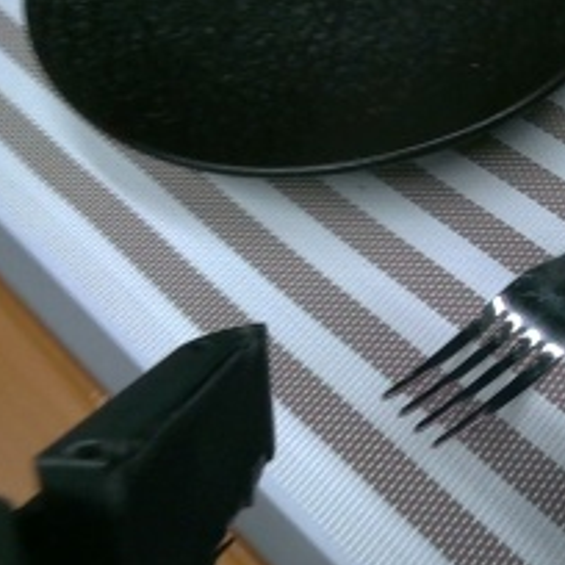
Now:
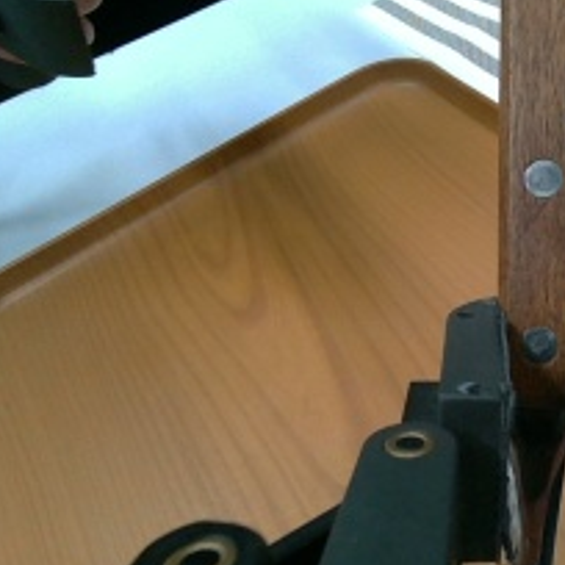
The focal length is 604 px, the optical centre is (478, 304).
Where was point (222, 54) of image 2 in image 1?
out of view
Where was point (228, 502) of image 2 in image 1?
out of view
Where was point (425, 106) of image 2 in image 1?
out of view
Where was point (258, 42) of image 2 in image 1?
out of view
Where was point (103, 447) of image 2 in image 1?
out of view
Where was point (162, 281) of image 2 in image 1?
out of view
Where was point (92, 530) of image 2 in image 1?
out of view
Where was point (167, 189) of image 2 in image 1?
out of view
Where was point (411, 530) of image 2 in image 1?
on the gripper
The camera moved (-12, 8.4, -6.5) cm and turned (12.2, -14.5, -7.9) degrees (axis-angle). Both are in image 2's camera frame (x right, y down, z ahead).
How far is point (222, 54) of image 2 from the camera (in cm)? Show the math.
Same point in image 1: out of view, so can't triangulate
Depth ≈ 40.9 cm
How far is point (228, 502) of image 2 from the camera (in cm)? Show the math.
Same point in image 1: out of view, so can't triangulate
Depth ≈ 19.6 cm
